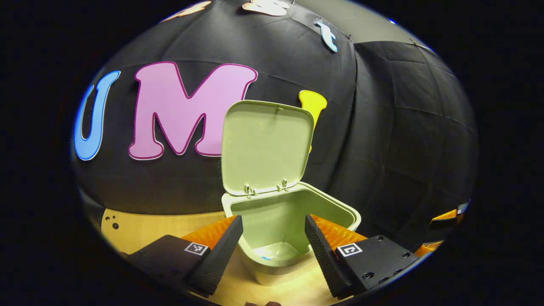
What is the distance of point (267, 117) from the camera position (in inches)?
8.73

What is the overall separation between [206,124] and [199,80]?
14.0 centimetres

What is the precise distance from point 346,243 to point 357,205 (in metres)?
0.714

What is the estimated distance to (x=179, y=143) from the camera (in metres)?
0.292

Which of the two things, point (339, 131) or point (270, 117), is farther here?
point (339, 131)

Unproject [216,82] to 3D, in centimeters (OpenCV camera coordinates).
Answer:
(-14.7, -21.9, 28.1)

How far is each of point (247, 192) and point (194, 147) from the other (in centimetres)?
20.4

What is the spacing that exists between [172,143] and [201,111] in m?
0.121

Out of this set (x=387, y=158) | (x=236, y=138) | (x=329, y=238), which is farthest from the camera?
(x=387, y=158)

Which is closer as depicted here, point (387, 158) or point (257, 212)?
point (257, 212)

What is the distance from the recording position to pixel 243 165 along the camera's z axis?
23.4cm

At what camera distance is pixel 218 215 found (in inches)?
17.77

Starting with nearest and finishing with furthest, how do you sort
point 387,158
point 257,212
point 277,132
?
point 277,132 → point 257,212 → point 387,158

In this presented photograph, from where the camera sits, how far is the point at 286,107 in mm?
227

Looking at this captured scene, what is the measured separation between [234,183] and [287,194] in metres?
0.127

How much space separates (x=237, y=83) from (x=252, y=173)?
276mm

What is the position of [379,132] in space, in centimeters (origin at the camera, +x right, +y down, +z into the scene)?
(54.6, -14.3, 52.5)

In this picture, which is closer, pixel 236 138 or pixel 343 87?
pixel 236 138

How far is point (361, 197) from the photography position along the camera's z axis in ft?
1.946

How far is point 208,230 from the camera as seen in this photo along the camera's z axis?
9.8cm

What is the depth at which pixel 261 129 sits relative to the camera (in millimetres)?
226

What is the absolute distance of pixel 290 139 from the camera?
0.845 feet

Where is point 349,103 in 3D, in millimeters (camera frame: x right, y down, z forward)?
(412, -325, 589)
